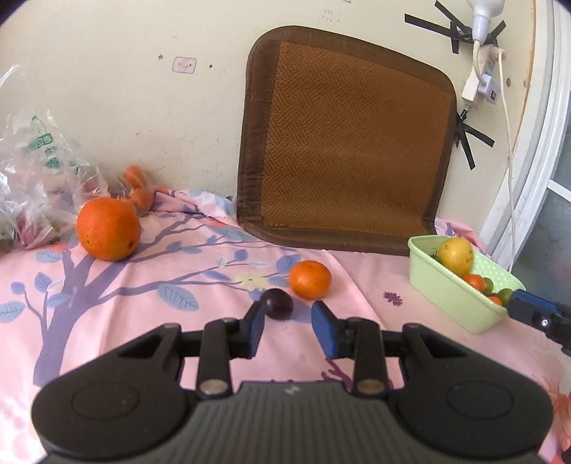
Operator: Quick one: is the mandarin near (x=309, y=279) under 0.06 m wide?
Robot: yes
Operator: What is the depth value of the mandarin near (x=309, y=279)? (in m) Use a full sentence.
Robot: The distance from the camera to the mandarin near (x=309, y=279) is 0.248 m.
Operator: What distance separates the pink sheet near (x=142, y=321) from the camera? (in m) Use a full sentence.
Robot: The depth of the pink sheet near (x=142, y=321) is 0.179 m.
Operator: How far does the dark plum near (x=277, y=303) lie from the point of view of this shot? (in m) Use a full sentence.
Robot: The photo places the dark plum near (x=277, y=303) at a depth of 0.213 m.
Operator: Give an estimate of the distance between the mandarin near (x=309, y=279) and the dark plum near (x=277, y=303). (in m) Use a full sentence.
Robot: Measured in 3D, the distance from the mandarin near (x=309, y=279) to the dark plum near (x=277, y=303) is 0.048 m.
